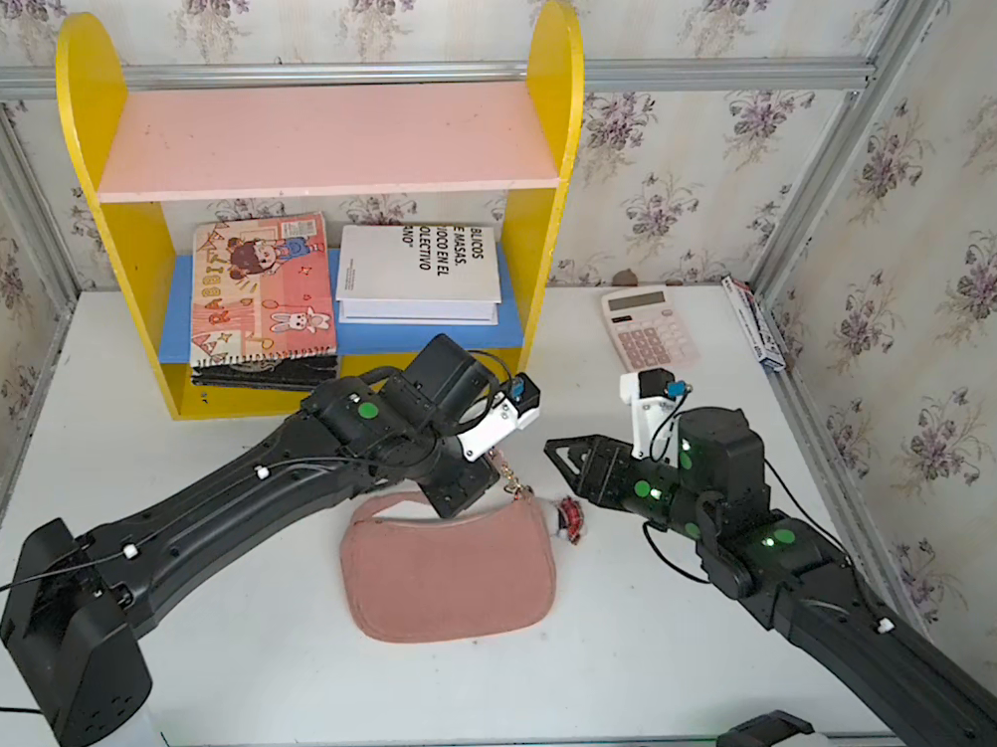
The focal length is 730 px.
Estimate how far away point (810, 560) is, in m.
0.566
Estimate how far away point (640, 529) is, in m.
0.710
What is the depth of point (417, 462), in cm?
56.0
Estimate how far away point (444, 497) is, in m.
0.687
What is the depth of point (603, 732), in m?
0.802
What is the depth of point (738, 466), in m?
0.597
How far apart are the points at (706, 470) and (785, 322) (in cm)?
74.7
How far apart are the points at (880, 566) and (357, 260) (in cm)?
81.6
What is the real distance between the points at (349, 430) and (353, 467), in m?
0.033
